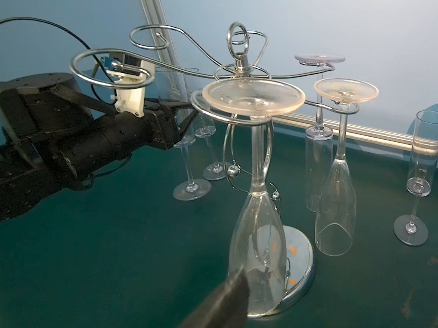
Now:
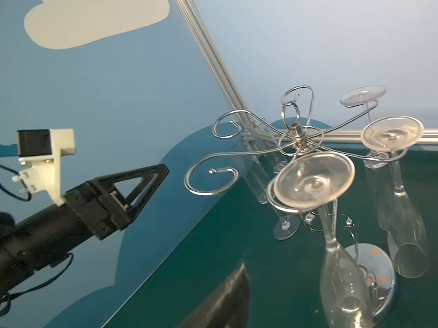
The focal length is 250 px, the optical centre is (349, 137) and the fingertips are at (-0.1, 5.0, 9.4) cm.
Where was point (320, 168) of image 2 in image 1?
[264, 92]
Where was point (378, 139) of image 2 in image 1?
[330, 92]
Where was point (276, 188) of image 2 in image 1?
[206, 94]
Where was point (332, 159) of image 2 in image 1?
[281, 87]
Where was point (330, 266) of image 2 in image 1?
[250, 213]
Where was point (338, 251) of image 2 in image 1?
[263, 198]
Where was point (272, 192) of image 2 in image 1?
[200, 97]
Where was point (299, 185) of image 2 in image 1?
[235, 99]
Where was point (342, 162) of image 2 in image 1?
[291, 90]
